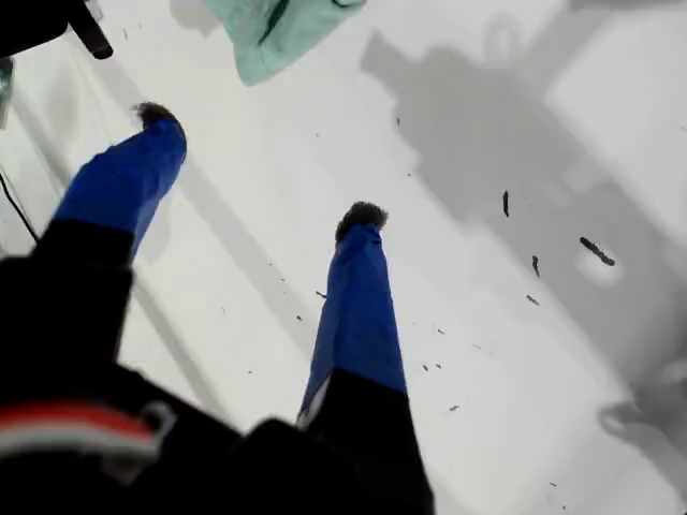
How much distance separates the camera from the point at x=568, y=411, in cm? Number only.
24.9

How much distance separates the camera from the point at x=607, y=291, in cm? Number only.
22.1

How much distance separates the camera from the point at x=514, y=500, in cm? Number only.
28.3

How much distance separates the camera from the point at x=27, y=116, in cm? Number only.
51.0

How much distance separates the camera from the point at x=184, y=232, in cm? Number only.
39.5

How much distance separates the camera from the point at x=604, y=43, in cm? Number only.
19.3

